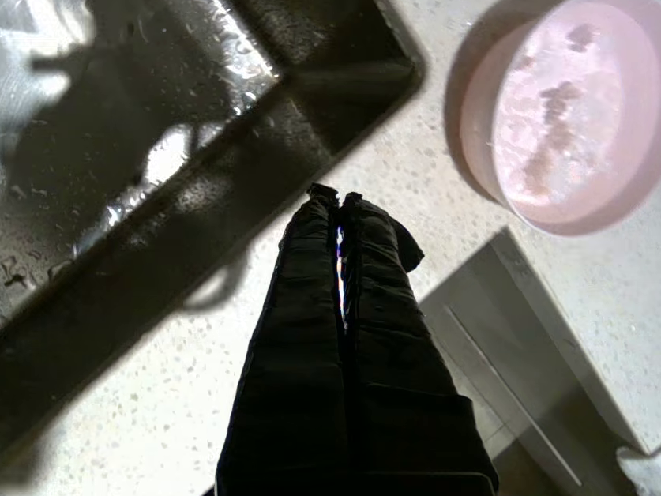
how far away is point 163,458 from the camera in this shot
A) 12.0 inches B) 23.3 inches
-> A)
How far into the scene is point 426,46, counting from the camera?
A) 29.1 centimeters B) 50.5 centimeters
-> A)
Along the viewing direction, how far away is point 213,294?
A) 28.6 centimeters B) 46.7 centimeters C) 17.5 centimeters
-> A)
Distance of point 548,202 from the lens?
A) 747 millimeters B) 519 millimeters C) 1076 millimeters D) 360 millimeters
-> D)
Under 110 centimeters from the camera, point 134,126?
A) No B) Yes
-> B)
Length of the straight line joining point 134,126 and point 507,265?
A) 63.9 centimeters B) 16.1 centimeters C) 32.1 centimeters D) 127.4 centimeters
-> C)
